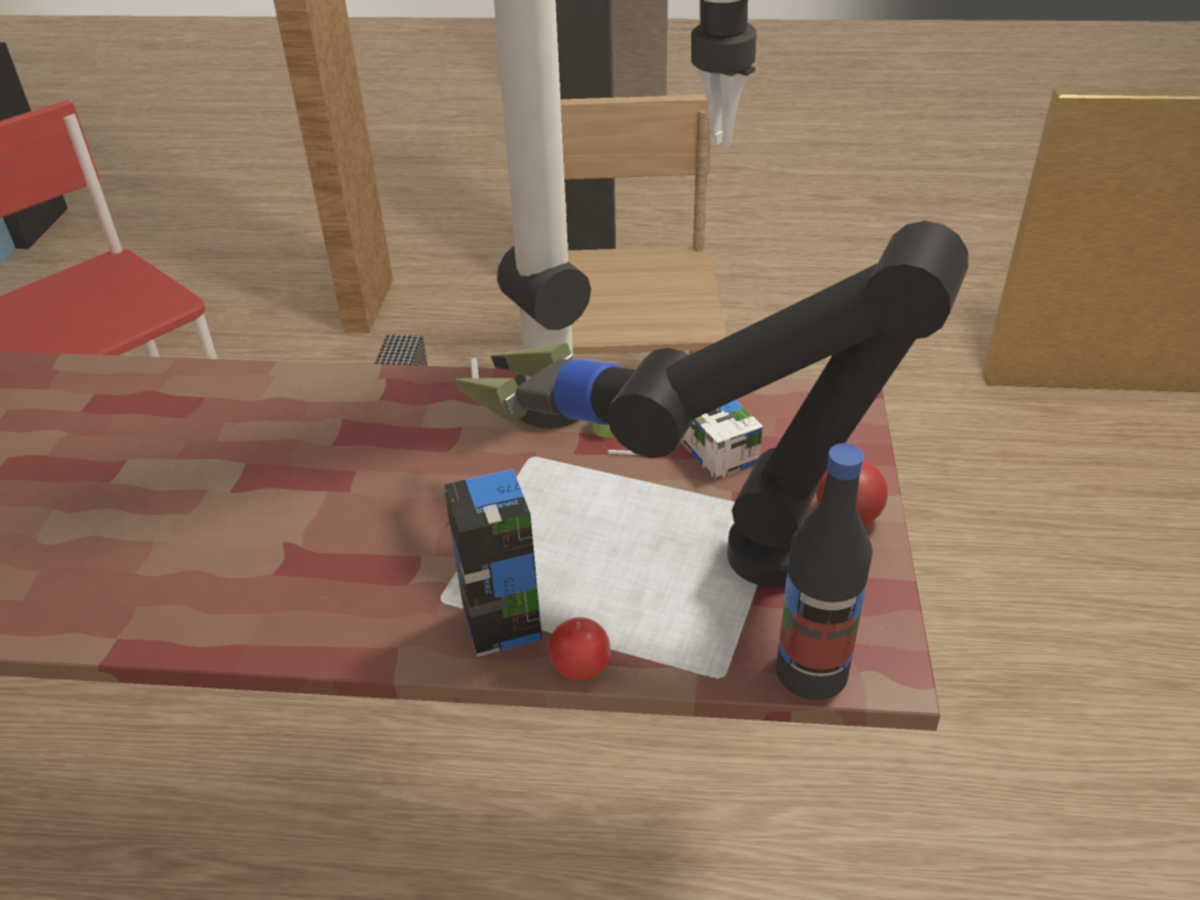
(1) what is distance of the bottle located at (825, 585) to the camera
(Unit: centimeters) Round it. Digits only.
Solution: 101
(2) From the camera's point of view, is the spot at (1147, 724) or the box located at (495, 560) farther away?
Solution: spot at (1147, 724)
(3) How much distance separates the camera from the spot at (743, 458) (centimeters)? Round it. Digits only.
Solution: 138
